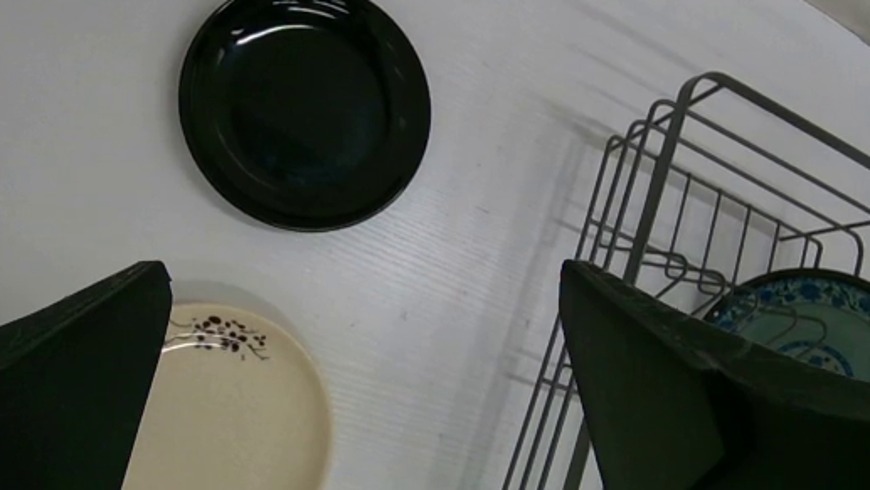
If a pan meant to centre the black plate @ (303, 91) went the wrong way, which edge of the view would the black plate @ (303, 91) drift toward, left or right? left
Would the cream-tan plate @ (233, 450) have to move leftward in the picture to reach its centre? no
